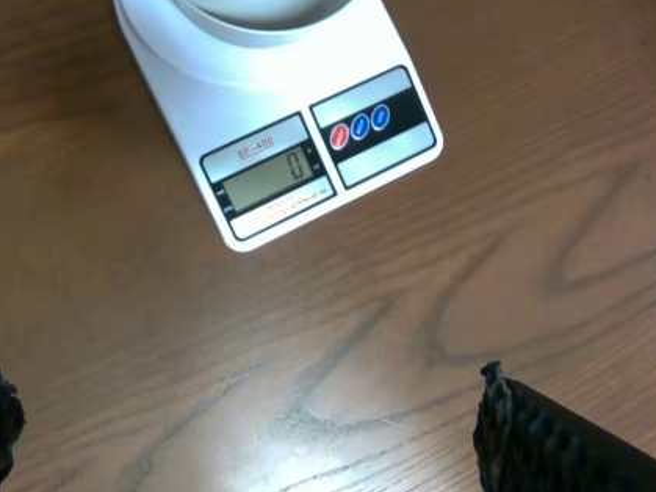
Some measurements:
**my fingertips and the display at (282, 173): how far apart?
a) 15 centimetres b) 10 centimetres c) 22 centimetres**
c

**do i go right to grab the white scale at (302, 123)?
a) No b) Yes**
b

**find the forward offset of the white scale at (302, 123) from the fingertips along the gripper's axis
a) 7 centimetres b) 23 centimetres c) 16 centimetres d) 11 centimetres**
b

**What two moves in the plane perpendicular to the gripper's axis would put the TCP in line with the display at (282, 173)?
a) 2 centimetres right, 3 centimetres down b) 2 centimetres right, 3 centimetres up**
a

